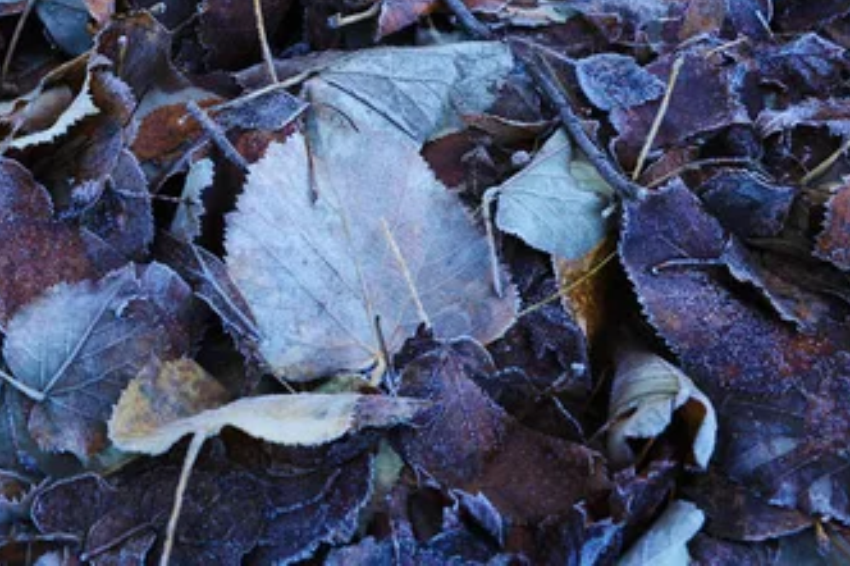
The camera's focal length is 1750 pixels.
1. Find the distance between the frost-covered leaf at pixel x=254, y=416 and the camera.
412 millimeters
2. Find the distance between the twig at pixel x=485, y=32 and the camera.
510 millimeters
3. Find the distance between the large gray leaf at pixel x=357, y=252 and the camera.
454 millimeters
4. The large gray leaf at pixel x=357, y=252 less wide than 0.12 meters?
yes
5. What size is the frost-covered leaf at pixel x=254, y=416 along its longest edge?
71 millimeters
